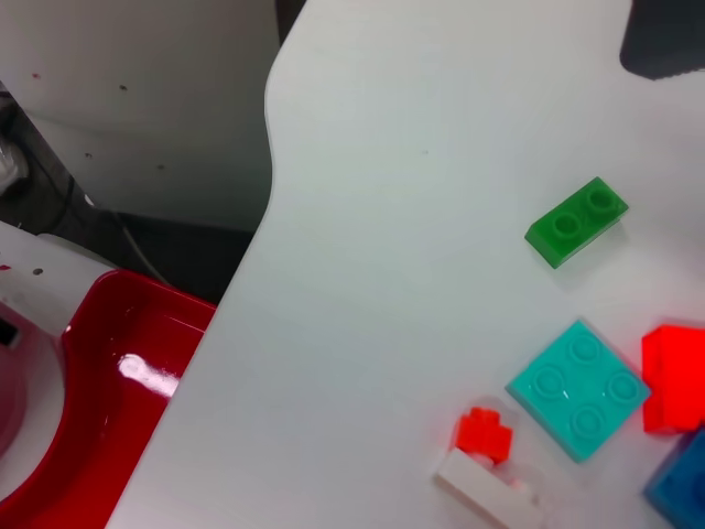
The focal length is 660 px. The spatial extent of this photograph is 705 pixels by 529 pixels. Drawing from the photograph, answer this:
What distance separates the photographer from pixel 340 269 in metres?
0.230

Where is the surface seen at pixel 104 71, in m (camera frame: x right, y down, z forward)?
(-0.257, -0.200, 0.681)

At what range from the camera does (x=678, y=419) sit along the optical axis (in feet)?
0.656

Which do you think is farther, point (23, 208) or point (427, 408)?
point (23, 208)

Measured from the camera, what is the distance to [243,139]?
0.769 meters

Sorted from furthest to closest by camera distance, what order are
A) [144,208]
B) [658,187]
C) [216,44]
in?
[144,208] > [216,44] > [658,187]

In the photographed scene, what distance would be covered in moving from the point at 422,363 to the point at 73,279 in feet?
2.134

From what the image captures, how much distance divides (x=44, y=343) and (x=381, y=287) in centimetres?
49.6

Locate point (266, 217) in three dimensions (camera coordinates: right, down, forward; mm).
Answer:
(-33, -18, 238)

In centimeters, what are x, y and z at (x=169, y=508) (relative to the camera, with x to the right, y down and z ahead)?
(-5.7, 7.2, 20.1)

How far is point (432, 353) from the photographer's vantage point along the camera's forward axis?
219 mm

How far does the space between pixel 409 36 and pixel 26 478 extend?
0.522 metres

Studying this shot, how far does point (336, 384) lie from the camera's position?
215mm

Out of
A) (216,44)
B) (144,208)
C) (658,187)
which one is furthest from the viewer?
(144,208)

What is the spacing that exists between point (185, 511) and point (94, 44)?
562 millimetres

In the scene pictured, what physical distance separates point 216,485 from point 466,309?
9.7cm

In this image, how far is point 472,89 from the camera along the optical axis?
0.257 meters

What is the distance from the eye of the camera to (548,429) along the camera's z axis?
0.208m

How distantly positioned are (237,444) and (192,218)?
0.849 metres

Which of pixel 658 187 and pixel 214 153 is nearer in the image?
pixel 658 187

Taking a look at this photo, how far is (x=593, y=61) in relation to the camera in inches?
10.31

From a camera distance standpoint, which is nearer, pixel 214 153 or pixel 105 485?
pixel 105 485

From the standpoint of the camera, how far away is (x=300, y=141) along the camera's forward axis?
0.248m
